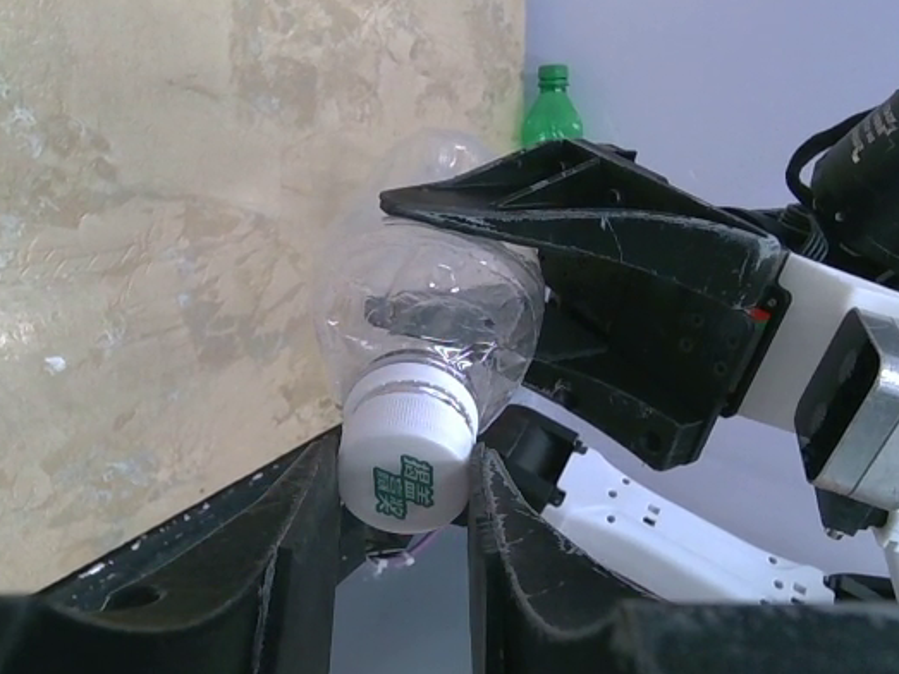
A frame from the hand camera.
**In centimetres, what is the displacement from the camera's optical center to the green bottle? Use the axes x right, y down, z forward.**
11.5, -22.7, 67.4

